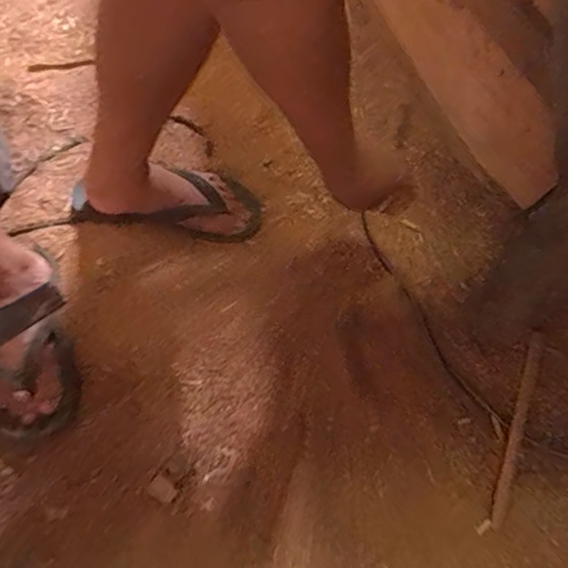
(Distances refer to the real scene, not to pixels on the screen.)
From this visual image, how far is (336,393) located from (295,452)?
0.281 feet

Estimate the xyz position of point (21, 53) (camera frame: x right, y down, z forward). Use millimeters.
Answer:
(-483, -424, 985)

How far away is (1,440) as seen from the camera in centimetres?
63.7

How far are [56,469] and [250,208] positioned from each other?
43.6 centimetres

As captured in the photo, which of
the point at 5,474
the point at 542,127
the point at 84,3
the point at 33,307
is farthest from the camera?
the point at 84,3

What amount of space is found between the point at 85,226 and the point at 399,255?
1.510 feet

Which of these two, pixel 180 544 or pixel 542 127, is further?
pixel 542 127

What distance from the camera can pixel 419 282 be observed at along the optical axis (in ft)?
2.449

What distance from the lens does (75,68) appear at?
0.960 m

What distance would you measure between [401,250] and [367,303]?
10.4 cm

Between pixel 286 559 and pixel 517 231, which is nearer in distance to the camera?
pixel 286 559

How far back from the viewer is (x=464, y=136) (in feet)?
2.761

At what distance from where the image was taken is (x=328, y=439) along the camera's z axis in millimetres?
631

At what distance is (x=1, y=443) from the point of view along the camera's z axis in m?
0.636

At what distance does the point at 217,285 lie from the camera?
2.428ft

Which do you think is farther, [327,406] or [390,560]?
[327,406]

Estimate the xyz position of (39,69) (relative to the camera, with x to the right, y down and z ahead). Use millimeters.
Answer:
(-441, -387, 967)

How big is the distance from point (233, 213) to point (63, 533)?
45.9 cm

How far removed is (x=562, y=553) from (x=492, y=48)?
64.2cm

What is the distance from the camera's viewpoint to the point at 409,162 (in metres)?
0.883

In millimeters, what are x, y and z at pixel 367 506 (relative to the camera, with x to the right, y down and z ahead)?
(93, 247, 595)

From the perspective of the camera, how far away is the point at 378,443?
62.5 centimetres

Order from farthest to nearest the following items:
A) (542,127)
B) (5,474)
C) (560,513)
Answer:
(542,127) → (5,474) → (560,513)
